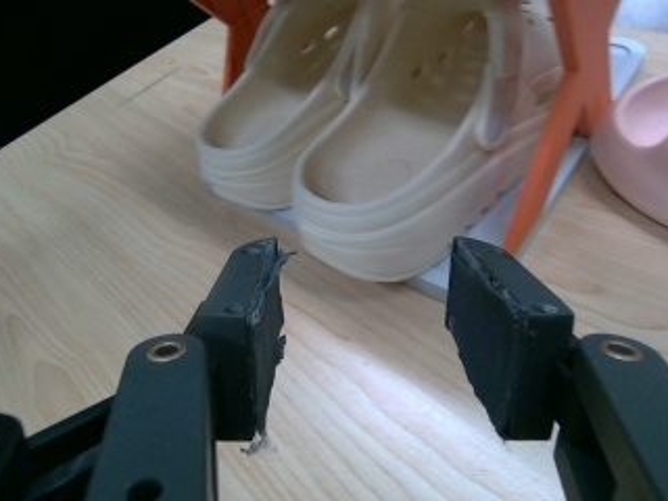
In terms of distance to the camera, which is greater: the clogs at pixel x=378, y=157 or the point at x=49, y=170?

The more distant is the point at x=49, y=170.

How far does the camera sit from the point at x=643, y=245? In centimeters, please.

That's 23.4 centimeters.

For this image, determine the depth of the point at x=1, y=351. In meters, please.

Estimated at 0.291 meters.

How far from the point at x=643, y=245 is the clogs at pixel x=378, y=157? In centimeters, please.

Around 14.6 centimeters.

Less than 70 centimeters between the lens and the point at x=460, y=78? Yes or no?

Yes.

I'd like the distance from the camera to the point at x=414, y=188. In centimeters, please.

20.8 centimeters, roughly.

